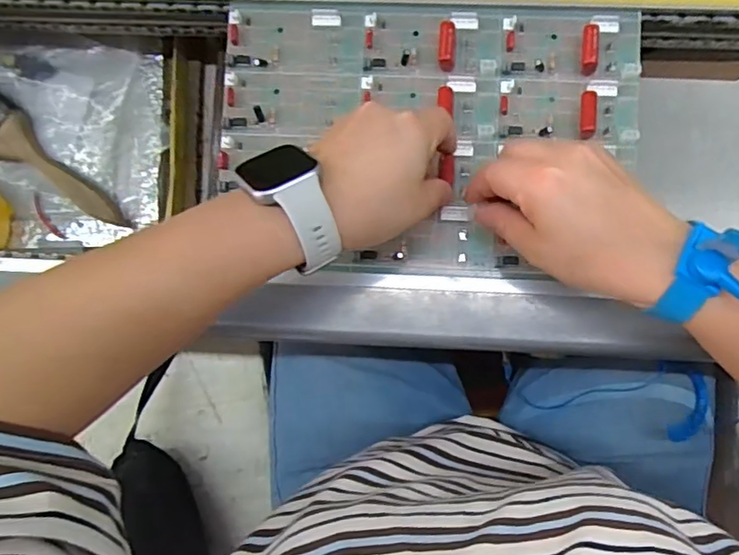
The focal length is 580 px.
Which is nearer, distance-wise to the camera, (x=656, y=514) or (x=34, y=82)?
(x=656, y=514)

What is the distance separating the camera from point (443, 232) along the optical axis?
1.283 ft

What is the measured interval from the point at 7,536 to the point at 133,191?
12.88 inches

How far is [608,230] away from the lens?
27.6cm

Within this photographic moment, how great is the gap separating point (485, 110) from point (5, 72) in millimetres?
421

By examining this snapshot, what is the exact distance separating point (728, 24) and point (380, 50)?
242 mm

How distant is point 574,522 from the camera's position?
0.258m

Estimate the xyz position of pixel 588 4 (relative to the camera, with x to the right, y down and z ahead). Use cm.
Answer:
(15.1, -18.6, 38.5)

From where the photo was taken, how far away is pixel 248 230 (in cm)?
29.7

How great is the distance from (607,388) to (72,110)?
20.74 inches

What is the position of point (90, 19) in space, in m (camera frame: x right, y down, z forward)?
(-0.207, -0.194, 0.467)

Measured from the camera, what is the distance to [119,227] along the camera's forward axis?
51.8 centimetres

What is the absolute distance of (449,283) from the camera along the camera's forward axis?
379 millimetres

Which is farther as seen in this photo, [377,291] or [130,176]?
[130,176]

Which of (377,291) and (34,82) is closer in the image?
(377,291)

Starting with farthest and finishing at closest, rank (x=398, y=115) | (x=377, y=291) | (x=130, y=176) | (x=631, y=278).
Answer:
(x=130, y=176) → (x=377, y=291) → (x=398, y=115) → (x=631, y=278)

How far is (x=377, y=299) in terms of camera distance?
0.386 metres

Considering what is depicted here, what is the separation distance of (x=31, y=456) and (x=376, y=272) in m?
0.215

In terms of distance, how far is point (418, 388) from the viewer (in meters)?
0.537

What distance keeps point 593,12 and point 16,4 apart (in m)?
0.414

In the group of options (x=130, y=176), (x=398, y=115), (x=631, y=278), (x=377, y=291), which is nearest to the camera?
(x=631, y=278)

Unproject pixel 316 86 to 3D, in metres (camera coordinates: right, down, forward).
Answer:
(-0.034, -0.133, 0.413)

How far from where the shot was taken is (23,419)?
274mm
